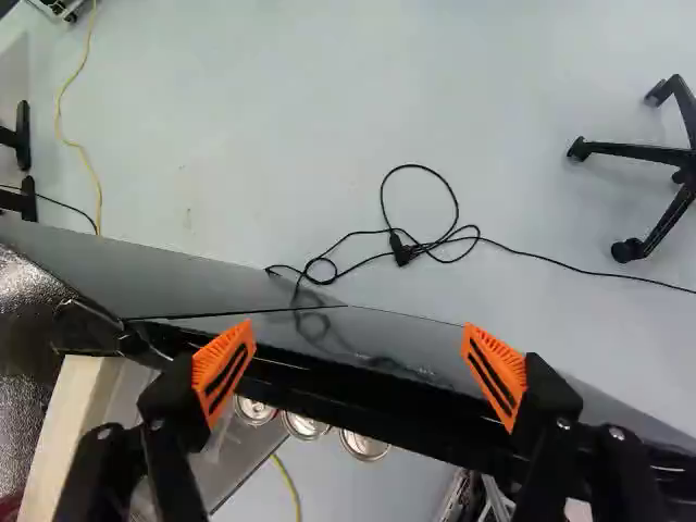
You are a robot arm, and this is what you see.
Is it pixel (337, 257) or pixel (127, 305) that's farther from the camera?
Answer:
pixel (337, 257)
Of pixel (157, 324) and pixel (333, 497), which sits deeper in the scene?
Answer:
pixel (333, 497)
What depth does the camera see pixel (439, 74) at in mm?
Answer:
1053 millimetres
